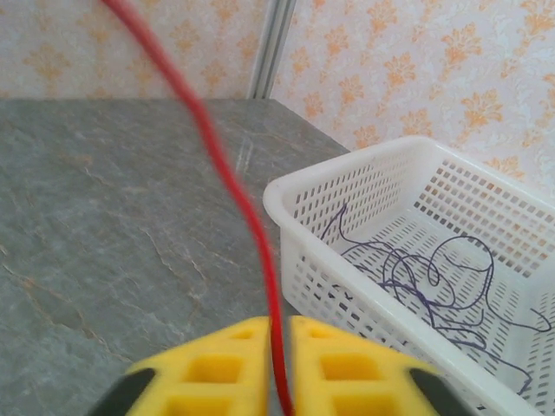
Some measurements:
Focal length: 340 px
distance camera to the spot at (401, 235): 17 inches.
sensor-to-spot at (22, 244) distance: 11 inches.
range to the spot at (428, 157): 18 inches.
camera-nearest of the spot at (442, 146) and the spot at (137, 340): The spot at (137, 340).
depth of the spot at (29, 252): 11 inches.
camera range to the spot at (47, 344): 9 inches.
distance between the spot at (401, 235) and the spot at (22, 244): 16 inches.
